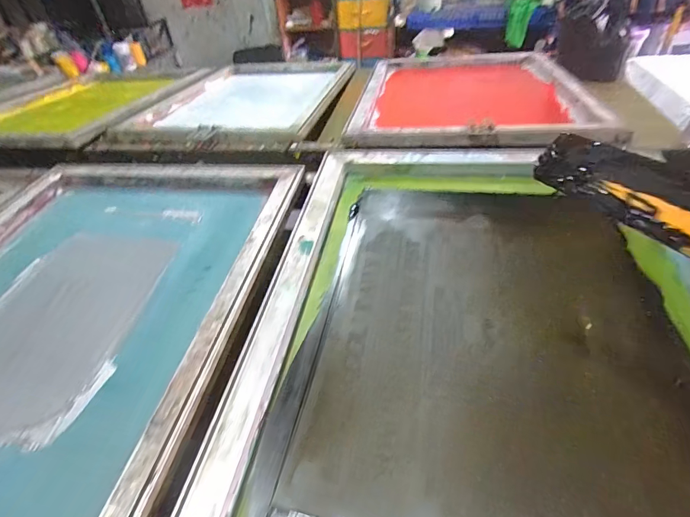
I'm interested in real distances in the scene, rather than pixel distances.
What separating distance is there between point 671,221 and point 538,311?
228mm

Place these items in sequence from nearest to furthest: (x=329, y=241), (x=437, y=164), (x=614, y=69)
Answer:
(x=329, y=241), (x=437, y=164), (x=614, y=69)

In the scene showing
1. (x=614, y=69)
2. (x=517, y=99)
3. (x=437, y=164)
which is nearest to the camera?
(x=437, y=164)

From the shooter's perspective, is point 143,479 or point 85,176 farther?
point 85,176

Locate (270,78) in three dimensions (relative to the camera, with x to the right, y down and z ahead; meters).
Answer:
(-0.238, -0.579, 1.278)

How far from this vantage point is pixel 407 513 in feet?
1.083

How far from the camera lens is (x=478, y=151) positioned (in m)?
0.671

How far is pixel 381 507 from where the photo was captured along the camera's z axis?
1.100ft

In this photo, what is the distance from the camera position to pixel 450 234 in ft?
1.856

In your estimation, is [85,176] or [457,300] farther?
[85,176]

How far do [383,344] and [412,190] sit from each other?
310mm

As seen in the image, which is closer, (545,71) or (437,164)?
(437,164)

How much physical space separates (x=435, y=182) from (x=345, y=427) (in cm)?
43.6

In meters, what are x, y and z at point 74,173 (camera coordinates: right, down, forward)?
(-0.518, -0.164, 0.764)

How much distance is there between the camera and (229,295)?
1.614 feet

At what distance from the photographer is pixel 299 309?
48.9 cm

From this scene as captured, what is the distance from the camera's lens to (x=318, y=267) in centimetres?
54.7

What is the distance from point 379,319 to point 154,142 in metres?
0.735

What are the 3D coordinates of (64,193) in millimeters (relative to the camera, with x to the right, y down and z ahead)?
(-536, -125, 760)

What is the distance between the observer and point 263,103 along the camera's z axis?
3.797 feet

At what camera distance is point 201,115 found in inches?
42.39

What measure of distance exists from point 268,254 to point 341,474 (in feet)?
0.983

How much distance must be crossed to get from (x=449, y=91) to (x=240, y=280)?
0.965 m
